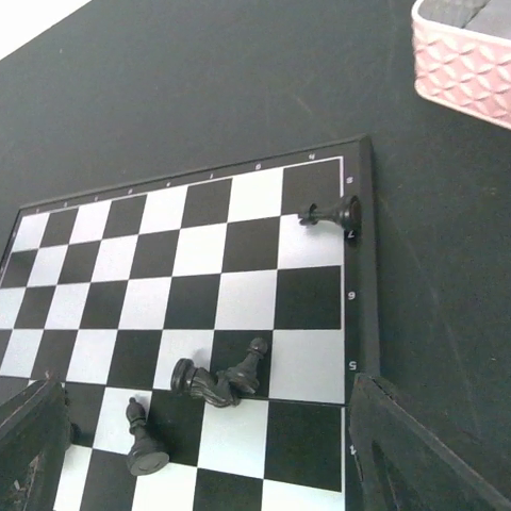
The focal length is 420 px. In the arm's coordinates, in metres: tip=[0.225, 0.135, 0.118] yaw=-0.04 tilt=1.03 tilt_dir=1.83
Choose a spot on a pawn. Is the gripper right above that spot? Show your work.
Pawn: pixel (346, 213)
Going straight down, the gripper lands at: (312, 440)
Gap right in the picture ≈ 0.032 m
Gap up in the picture ≈ 0.094 m
Picture right, in the arm's axes = (cos(yaw), sin(yaw)) = (cos(-0.04), sin(-0.04)) = (0.999, -0.040)
Picture up, in the arm's axes = (-sin(yaw), cos(yaw)) = (0.040, 0.999)
Move = gap right × picture right + gap up × picture up = 0.032 × (0.999, -0.040) + 0.094 × (0.040, 0.999) = (0.036, 0.093) m
New position = tip + move = (0.225, 0.135) + (0.036, 0.093) = (0.261, 0.228) m
Distance to move = √(0.036² + 0.093²) = 0.100 m
Lined up (within 0.02 m)? 0.100 ≥ 0.02, so no
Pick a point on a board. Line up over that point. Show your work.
Board: pixel (124, 281)
Going straight down, the gripper lands at: (312, 440)
Gap right in the picture ≈ -0.104 m
Gap up in the picture ≈ 0.095 m
Picture right, in the arm's axes = (cos(yaw), sin(yaw)) = (cos(-0.04), sin(-0.04)) = (0.999, -0.040)
Picture up, in the arm's axes = (-sin(yaw), cos(yaw)) = (0.040, 0.999)
Move = gap right × picture right + gap up × picture up = -0.104 × (0.999, -0.040) + 0.095 × (0.040, 0.999) = (-0.100, 0.099) m
New position = tip + move = (0.225, 0.135) + (-0.100, 0.099) = (0.125, 0.234) m
Distance to move = √((-0.100)² + 0.099²) = 0.141 m
Lined up to begin with (within 0.02 m)? 0.141 ≥ 0.02, so no
